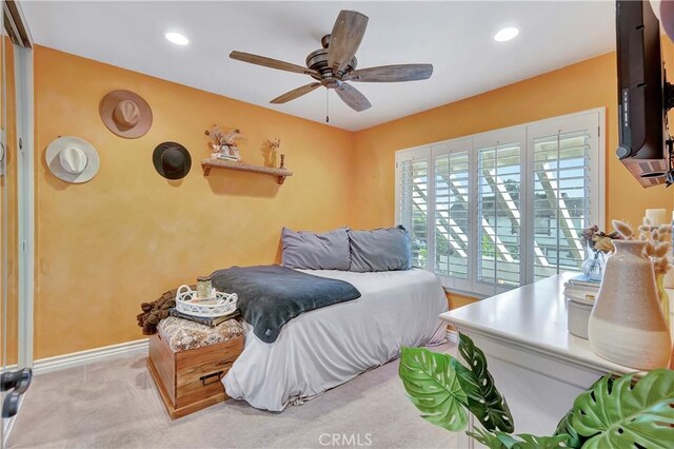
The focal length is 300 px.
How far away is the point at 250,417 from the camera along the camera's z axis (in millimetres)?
1885

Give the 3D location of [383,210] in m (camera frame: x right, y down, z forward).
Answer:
(0.62, -0.19, 4.06)

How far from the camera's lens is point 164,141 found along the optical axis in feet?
9.46

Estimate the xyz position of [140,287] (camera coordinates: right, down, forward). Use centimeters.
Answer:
(-178, 57, 276)

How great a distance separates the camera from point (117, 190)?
2654 mm

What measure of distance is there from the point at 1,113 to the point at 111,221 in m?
1.46

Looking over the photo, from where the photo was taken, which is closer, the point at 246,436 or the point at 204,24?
the point at 246,436

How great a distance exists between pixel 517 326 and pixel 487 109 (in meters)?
2.65

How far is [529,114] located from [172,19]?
2912 mm

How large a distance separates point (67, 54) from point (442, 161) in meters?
3.47

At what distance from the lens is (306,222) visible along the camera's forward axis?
3986mm

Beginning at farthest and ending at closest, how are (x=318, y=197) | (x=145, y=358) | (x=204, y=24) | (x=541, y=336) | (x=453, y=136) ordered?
(x=318, y=197)
(x=453, y=136)
(x=145, y=358)
(x=204, y=24)
(x=541, y=336)

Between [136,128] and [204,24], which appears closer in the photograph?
[204,24]

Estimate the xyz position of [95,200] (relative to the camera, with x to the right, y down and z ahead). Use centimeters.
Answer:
(-202, -20, 255)

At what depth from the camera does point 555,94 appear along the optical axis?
257 centimetres

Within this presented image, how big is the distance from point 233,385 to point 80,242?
176cm

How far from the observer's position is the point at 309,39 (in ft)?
7.15

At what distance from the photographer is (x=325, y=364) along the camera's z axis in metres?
2.19

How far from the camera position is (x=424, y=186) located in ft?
11.5

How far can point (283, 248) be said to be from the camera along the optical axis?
139 inches

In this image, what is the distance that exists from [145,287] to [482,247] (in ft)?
10.5

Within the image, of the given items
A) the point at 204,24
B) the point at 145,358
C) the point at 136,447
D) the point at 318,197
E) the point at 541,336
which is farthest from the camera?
the point at 318,197
